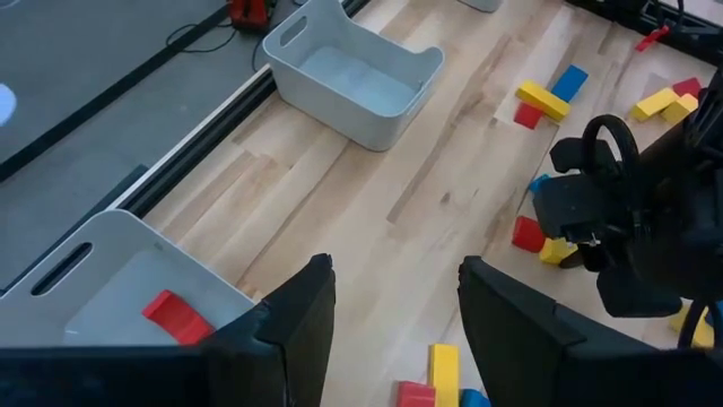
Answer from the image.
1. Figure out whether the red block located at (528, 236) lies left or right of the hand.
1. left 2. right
2
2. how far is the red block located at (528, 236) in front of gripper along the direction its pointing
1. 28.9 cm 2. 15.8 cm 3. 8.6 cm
1
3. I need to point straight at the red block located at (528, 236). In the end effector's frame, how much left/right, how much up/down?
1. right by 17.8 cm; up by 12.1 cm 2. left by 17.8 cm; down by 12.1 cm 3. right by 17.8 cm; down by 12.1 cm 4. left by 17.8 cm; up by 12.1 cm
3
